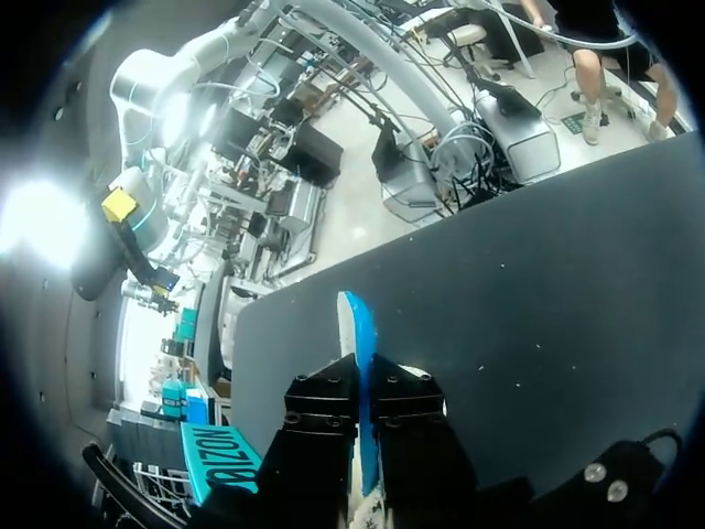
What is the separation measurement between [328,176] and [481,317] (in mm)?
2036

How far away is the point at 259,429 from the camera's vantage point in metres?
0.343

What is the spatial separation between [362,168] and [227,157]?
3.991 feet

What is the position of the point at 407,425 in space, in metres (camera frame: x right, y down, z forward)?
(0.015, 0.051, 0.063)

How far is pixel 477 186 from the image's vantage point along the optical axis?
32.06 inches

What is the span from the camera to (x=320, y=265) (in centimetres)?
165.6

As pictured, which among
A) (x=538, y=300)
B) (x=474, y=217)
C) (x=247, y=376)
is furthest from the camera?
(x=247, y=376)

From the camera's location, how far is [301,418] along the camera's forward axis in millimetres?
67

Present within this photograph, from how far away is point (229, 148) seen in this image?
5.138 feet

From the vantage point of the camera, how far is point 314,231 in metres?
1.846

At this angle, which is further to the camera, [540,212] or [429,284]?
[429,284]

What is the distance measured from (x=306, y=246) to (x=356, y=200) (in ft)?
1.745

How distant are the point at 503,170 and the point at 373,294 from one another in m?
0.868

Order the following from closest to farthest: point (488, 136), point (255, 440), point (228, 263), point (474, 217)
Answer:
1. point (474, 217)
2. point (255, 440)
3. point (488, 136)
4. point (228, 263)

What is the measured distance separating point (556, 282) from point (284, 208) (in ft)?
6.139

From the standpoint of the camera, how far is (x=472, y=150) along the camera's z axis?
0.744 m

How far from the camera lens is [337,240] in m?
1.588

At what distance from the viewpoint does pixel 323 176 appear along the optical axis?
6.390 feet

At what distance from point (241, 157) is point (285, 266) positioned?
3.564 feet

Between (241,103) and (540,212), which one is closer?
(540,212)

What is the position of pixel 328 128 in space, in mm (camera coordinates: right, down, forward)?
(-407, -1855, 2599)

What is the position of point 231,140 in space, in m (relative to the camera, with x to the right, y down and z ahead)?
(-1.084, -1.103, 1.517)

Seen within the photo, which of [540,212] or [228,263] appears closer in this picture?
[540,212]
